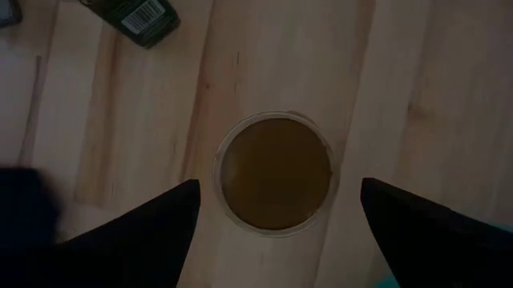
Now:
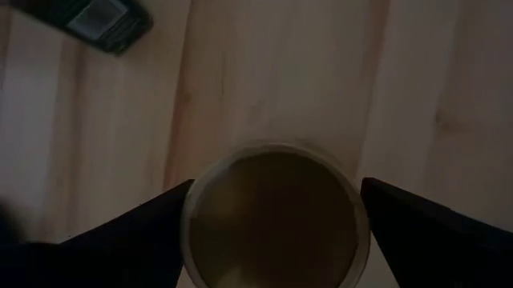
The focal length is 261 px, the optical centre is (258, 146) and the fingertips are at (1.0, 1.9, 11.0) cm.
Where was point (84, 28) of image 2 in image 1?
[130, 24]
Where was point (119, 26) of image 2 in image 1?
[156, 24]
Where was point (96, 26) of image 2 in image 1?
[139, 23]
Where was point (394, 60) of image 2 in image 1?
[376, 58]
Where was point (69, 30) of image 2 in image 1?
[119, 26]
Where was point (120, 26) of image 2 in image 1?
[156, 24]
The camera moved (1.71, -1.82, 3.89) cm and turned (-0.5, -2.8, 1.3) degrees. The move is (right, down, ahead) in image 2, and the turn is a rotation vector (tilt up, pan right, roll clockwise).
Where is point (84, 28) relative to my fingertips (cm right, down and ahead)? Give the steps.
Same point in image 1: (130, 24)
Lens distortion: small
Corrected for the turn = (130, 24) rotated by (0.5, 2.8, -1.3) degrees = (142, 27)
Disparity in x = 142 − 84 = 58 px
Pixels from centre = 142 − 258 = -116 px
Depth = (focal length × move right − pixels from centre × move ahead) ÷ disparity = (261 × 1.71 − (-116) × 3.89) ÷ 58 = (446.31 − (-451.24)) ÷ 58 = 897.55 ÷ 58 = 15.5 cm
Right of the camera ≈ -10.5 cm
Down from the camera ≈ -7.1 cm
From the fingertips = (right, down, depth) − fingertips = (-10.5, -7.1, 15.5) − (1.0, 1.9, 11.0) = (-11.5, -9.0, 4.5) cm
Would closing now pinch that exact spot? no
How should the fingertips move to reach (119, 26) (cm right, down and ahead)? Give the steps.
Same point in image 1: (156, 24)
Lens distortion: small
Corrected for the turn = (156, 24) rotated by (0.5, 2.8, -1.3) degrees = (167, 26)
Disparity in x = 167 − 119 = 48 px
Pixels from centre = 167 − 258 = -91 px
Depth = (focal length × move right − pixels from centre × move ahead) ÷ disparity = (261 × 1.71 − (-91) × 3.89) ÷ 48 = (446.31 − (-353.99)) ÷ 48 = 800.3 ÷ 48 = 16.7 cm
Right of the camera ≈ -9.0 cm
Down from the camera ≈ -7.8 cm
From the fingertips = (right, down, depth) − fingertips = (-9.0, -7.8, 16.7) − (1.0, 1.9, 11.0) = (-10.0, -9.7, 5.7) cm
Would closing now pinch that exact spot? no
